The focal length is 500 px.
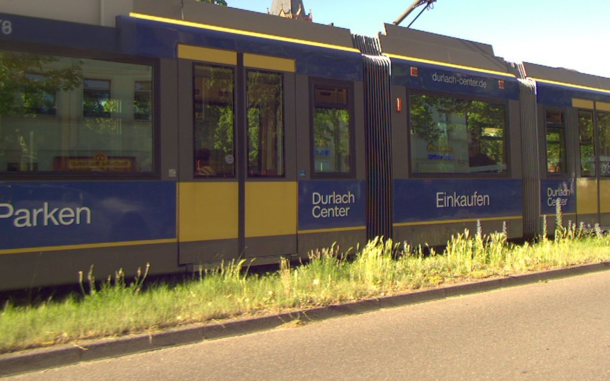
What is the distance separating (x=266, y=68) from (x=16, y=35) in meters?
2.71

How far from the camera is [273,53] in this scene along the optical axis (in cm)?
609

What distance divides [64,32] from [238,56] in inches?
75.4

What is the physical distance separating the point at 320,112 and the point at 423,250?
217 cm

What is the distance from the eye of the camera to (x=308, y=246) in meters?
6.34

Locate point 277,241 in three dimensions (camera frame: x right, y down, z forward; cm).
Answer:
(-35, 59, 615)

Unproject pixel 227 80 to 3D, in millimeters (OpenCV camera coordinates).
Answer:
(-1287, -1741, 8121)

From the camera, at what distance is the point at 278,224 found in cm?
615

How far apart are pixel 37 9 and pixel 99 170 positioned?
1615 mm

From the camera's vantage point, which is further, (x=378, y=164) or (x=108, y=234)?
(x=378, y=164)

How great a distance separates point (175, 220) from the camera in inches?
214

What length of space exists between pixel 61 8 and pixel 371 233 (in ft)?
14.8

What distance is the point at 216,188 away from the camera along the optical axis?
18.7 ft

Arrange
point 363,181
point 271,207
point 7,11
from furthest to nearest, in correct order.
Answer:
point 363,181, point 271,207, point 7,11

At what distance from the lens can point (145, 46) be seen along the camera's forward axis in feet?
17.1

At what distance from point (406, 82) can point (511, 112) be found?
263cm

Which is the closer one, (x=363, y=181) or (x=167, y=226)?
(x=167, y=226)

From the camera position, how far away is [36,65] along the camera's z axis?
21.4ft

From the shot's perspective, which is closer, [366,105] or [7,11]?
[7,11]

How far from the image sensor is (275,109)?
240 inches

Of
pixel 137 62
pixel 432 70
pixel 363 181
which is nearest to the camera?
pixel 137 62

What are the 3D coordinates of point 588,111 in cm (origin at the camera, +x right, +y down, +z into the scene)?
(561, -152, 1024)

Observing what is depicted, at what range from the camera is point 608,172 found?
10509 mm
